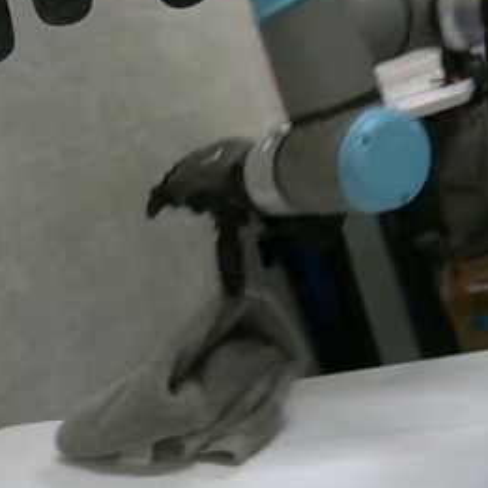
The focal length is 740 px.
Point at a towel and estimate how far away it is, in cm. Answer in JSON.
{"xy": [210, 393], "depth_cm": 62.5}
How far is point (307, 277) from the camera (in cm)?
200.3
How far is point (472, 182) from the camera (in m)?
2.29
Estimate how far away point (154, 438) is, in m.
0.63
